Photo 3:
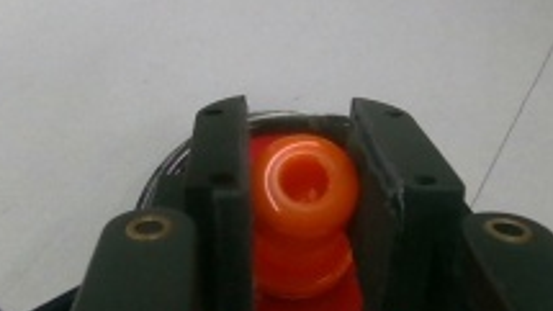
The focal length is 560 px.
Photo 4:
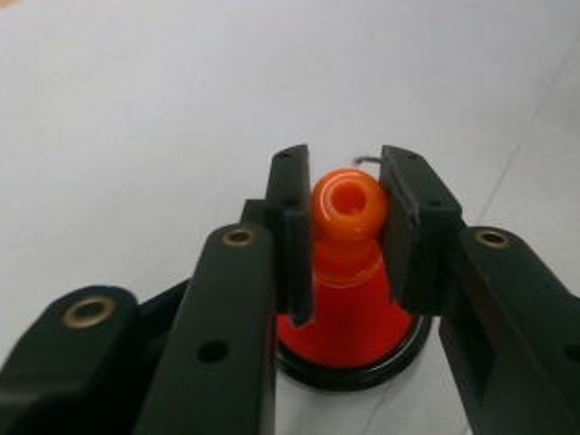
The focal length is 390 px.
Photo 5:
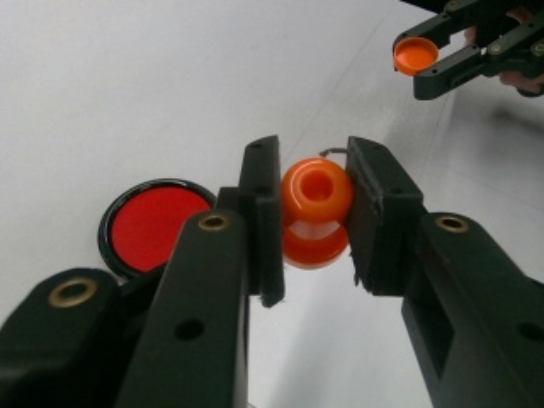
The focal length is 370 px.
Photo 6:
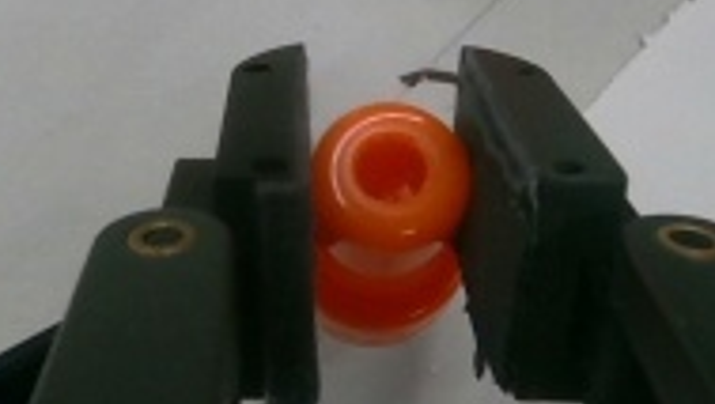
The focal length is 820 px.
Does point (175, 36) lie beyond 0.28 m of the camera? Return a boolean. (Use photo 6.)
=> False
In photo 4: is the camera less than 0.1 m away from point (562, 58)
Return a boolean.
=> False
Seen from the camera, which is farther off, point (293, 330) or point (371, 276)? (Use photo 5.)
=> point (293, 330)
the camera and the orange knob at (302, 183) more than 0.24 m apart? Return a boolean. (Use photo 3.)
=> False
